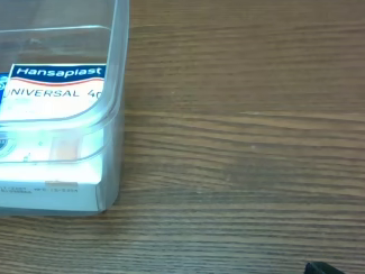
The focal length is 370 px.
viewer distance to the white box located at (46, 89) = 24.5 centimetres
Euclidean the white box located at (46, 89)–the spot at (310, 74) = 21.6 centimetres
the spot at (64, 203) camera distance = 21.4 centimetres
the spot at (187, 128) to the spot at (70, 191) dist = 11.1 centimetres
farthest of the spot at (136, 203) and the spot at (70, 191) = the spot at (136, 203)
